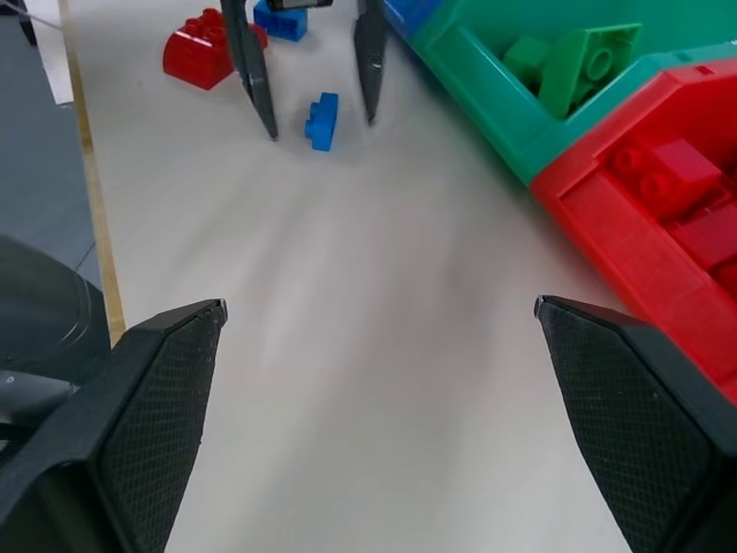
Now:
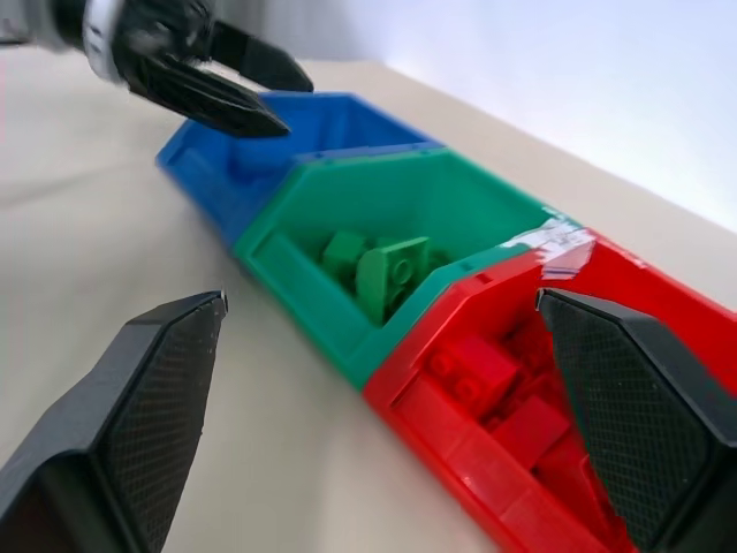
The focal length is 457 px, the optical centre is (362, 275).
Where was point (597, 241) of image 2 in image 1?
out of view
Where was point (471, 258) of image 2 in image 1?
[691, 50]
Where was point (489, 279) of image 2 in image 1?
[711, 72]
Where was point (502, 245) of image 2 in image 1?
[732, 43]
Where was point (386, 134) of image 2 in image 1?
out of view
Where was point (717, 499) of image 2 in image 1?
on the gripper
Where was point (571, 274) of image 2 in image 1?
out of view
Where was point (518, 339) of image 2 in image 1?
[719, 161]
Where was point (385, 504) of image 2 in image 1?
[537, 287]
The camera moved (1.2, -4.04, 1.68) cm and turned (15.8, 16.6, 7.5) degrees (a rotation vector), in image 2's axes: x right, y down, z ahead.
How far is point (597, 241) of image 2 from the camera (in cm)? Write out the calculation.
In image 1: out of view, so can't triangulate
Depth by eye: about 27.4 cm
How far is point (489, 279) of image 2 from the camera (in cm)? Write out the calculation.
In image 1: (711, 72)
Lens distortion: small
Corrected for the turn = (711, 72) rotated by (-15.8, -16.6, -7.5) degrees = (503, 201)
Parallax in y = 201 - 279 = -78 px
Pixels from centre = 201 - 275 = -74 px
Depth = (focal length * move down - pixels from centre * move ahead) / parallax = (457 * (-4.04) - (-74) * 1.68) / (-78) = (-1846.28 - (-124.32)) / (-78) = -1721.96 / (-78) = 22.1 cm
